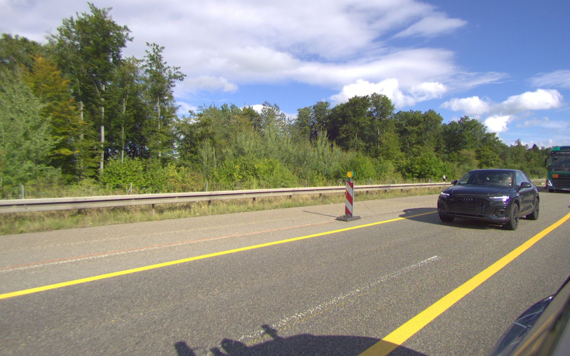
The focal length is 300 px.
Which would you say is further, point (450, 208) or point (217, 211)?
point (217, 211)

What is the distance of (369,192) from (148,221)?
1261 cm

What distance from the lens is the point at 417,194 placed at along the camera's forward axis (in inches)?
778

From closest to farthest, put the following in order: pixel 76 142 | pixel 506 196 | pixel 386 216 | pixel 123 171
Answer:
pixel 506 196, pixel 386 216, pixel 123 171, pixel 76 142

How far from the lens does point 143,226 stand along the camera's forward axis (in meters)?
7.77

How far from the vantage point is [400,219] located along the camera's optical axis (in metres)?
9.53

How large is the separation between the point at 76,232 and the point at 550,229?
1191cm

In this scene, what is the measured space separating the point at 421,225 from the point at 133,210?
841 centimetres

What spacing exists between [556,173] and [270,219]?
91.5ft

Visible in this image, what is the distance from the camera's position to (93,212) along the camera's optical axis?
27.9 feet

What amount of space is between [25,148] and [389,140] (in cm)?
6541

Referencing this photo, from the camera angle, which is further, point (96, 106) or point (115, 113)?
point (115, 113)

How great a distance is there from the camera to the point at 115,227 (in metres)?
7.51

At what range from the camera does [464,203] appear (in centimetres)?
849

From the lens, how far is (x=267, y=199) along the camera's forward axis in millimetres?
12818

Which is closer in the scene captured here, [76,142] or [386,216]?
[386,216]

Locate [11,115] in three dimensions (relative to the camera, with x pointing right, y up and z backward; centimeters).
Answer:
(-1677, 371, -1819)

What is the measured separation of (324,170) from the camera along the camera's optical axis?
35053 mm

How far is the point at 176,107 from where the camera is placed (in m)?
54.6

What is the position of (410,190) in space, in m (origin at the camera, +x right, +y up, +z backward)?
(8.52, -0.80, -20.82)

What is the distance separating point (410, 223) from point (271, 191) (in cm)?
561

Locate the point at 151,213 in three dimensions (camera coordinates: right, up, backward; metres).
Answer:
(-4.17, -1.06, -9.42)

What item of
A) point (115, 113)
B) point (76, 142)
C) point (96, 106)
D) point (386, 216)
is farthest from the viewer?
point (115, 113)
